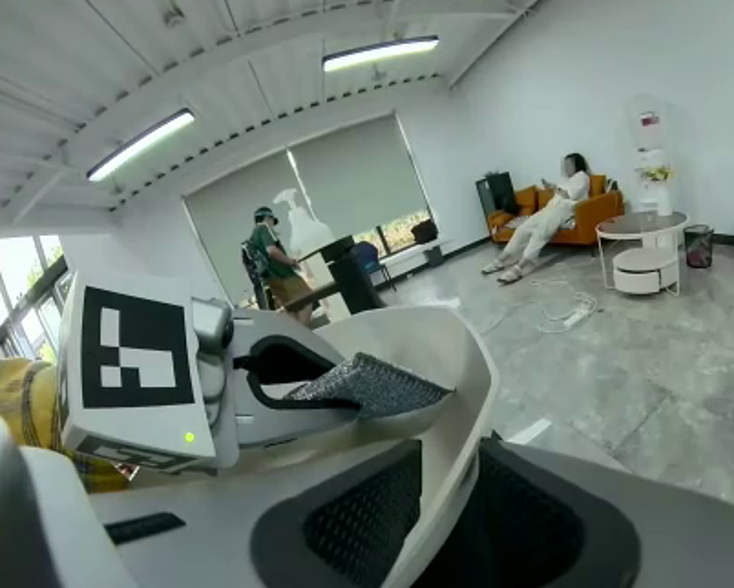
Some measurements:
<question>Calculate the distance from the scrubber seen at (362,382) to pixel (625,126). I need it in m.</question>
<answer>3.09</answer>
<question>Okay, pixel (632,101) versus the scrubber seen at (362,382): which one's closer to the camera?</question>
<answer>scrubber seen at (362,382)</answer>
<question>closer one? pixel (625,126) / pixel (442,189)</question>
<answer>pixel (625,126)</answer>
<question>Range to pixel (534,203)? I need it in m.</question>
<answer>3.04</answer>
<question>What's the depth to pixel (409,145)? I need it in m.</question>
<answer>3.97</answer>
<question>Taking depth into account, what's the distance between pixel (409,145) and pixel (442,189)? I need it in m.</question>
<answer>0.86</answer>
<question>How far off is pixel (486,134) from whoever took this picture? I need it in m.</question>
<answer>3.53</answer>
